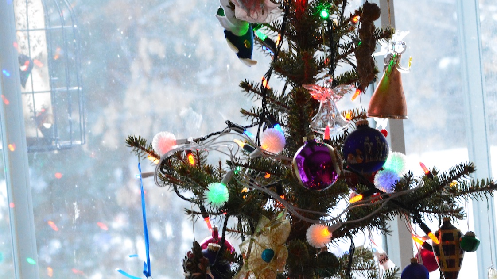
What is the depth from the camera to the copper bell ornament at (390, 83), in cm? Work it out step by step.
Opposite edges: (392, 56), (392, 118)
Physical size across the view ≈ 8.8 cm
Apparent size = 118 − 56 = 62 px
Focal length ≈ 2530 px
Distance = focal length × physical size ÷ apparent size = 2530 × 8.8 ÷ 62 = 359.1 cm
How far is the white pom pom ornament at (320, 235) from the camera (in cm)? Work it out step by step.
Opposite edges: (306, 235), (332, 235)
Physical size across the view ≈ 3.5 cm
Apparent size = 332 − 306 = 26 px
Distance = focal length × physical size ÷ apparent size = 2530 × 3.5 ÷ 26 = 340.6 cm
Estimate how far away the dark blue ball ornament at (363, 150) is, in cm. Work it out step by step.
Opposite edges: (379, 131), (351, 170)
Physical size across the view ≈ 6.5 cm
Apparent size = √((379 − 351)² + (170 − 131)²) = 48 px
Distance = focal length × physical size ÷ apparent size = 2530 × 6.5 ÷ 48 = 342.6 cm
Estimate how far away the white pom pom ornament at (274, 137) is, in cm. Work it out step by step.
Opposite edges: (277, 124), (277, 154)
Physical size across the view ≈ 4.1 cm
Apparent size = 154 − 124 = 30 px
Distance = focal length × physical size ÷ apparent size = 2530 × 4.1 ÷ 30 = 345.8 cm
